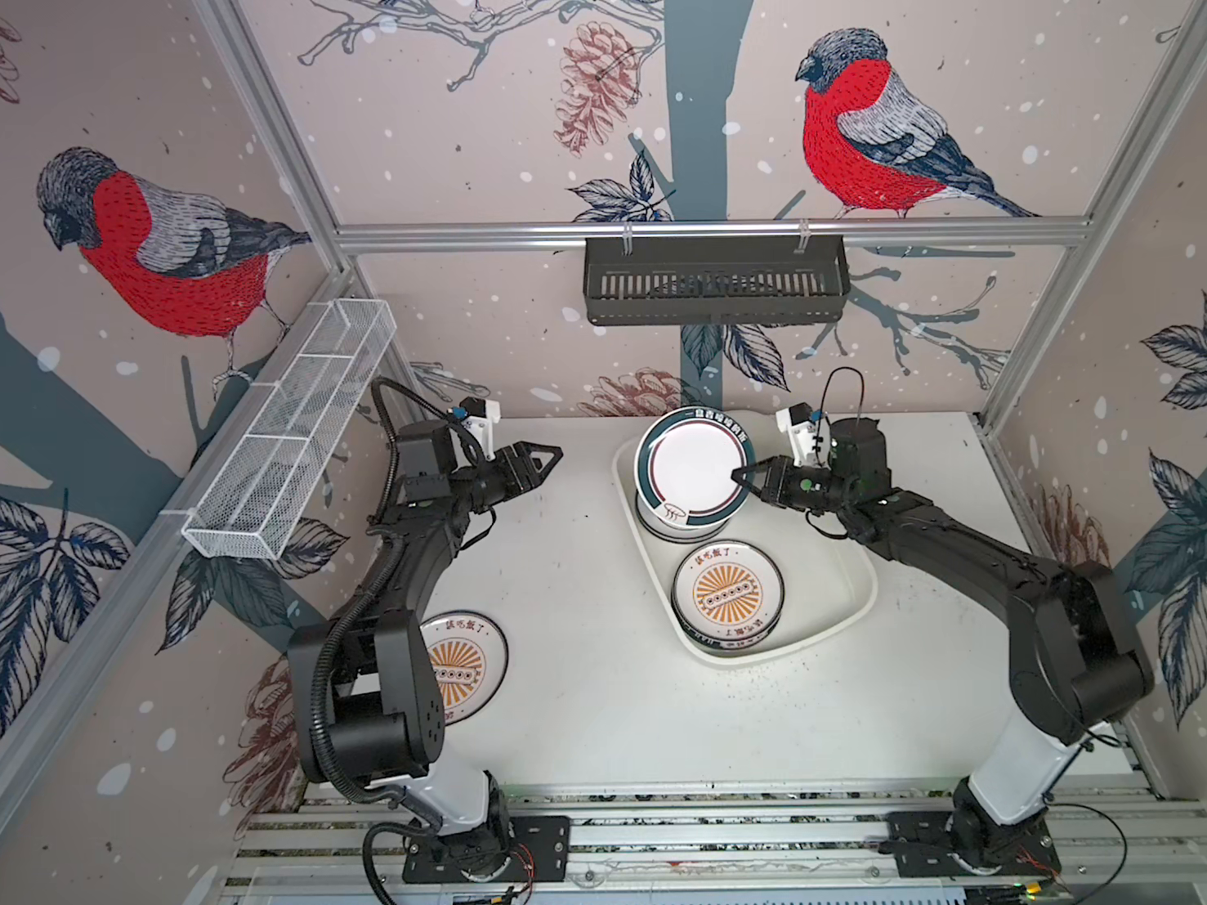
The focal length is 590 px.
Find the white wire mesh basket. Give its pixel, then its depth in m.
(291, 418), 0.812 m
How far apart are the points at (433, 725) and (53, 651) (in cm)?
37.3
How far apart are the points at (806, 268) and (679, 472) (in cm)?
39.3
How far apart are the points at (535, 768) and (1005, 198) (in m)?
1.10
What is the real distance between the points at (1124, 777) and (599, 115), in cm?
117.9
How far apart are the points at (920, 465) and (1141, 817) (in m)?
0.62
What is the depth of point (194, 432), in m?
0.71
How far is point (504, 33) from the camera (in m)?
0.78
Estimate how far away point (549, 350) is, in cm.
114.5
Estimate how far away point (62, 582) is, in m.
0.56
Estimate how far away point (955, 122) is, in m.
0.85
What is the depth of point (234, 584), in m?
0.77
